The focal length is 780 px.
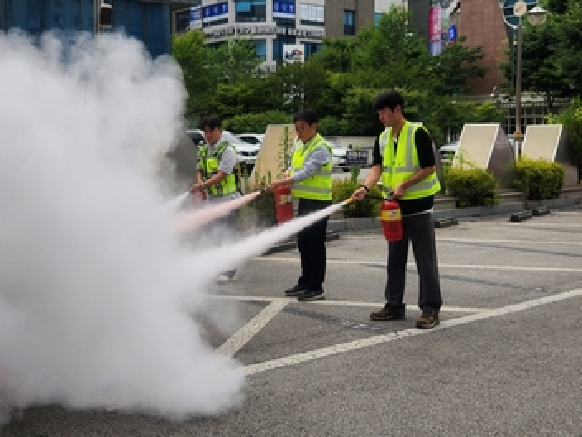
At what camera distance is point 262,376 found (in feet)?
16.8

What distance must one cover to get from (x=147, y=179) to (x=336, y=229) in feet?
29.0

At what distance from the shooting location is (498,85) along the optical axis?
146 feet

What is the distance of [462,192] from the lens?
16.2m

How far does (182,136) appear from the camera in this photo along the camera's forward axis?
6.25m

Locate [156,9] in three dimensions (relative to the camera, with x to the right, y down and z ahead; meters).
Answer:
(-4.80, -7.45, 27.30)

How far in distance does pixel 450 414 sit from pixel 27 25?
2303 centimetres

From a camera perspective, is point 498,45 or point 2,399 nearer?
point 2,399

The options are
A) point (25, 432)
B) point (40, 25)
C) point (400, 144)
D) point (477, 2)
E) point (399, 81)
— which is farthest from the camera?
point (477, 2)

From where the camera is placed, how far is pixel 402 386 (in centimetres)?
498

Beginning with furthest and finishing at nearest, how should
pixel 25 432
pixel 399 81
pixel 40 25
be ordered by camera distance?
pixel 399 81
pixel 40 25
pixel 25 432

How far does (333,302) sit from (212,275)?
7.36 ft

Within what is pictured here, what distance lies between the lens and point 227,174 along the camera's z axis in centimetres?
836

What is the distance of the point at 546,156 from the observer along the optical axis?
19.6 metres

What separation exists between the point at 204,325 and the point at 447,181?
35.1ft

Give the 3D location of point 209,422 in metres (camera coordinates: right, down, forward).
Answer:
(-0.44, 1.10, 4.25)

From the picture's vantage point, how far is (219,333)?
20.5ft

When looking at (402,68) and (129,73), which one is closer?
(129,73)

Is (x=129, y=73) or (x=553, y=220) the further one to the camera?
(x=553, y=220)

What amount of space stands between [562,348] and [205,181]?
3.87 m

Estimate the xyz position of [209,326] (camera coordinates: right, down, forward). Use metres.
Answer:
(-0.68, 0.88, 6.43)

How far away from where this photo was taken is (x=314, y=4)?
225ft

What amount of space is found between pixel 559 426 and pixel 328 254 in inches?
262
